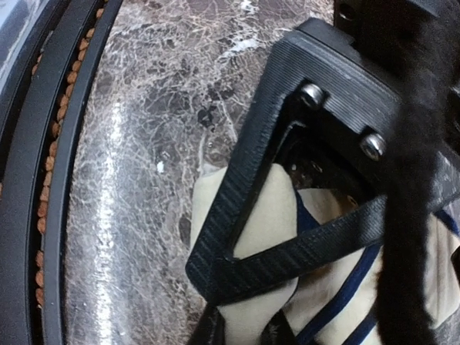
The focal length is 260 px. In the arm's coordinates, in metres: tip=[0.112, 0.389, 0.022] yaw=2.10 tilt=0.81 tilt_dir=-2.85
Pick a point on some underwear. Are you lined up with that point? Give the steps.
Underwear: pixel (339, 285)
Going straight down, the gripper lands at: (240, 318)
Error right in the picture ≈ 0.042 m
Error up in the picture ≈ 0.011 m
Picture right, in the arm's axes = (cos(yaw), sin(yaw)) = (cos(2.10), sin(2.10)) = (-0.505, 0.863)
Picture up, in the arm's axes = (-sin(yaw), cos(yaw)) = (-0.863, -0.505)
Move = error right * picture right + error up * picture up = 0.042 * (-0.505, 0.863) + 0.011 * (-0.863, -0.505) = (-0.031, 0.031) m
New position = tip + move = (0.112, 0.389) + (-0.031, 0.031) = (0.081, 0.420) m
Distance to move = sqrt((-0.031)^2 + 0.031^2) = 0.044 m
Lined up (within 0.02 m)? 0.044 >= 0.02, so no
